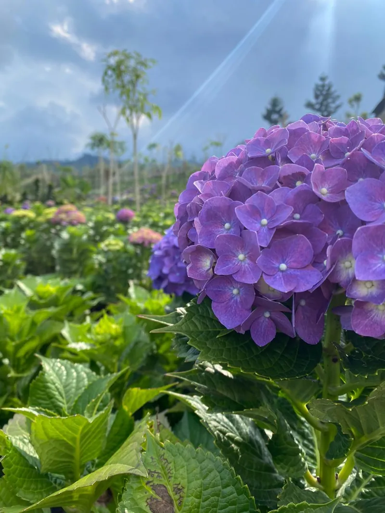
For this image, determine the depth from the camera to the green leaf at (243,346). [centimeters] 44.5 centimeters
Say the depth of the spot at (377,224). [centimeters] 39.6 centimeters
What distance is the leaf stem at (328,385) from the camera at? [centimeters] 47.1 centimeters
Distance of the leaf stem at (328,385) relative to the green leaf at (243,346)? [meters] 0.084 meters
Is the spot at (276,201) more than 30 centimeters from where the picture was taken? yes
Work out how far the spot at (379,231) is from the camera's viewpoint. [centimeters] 39.7 centimeters
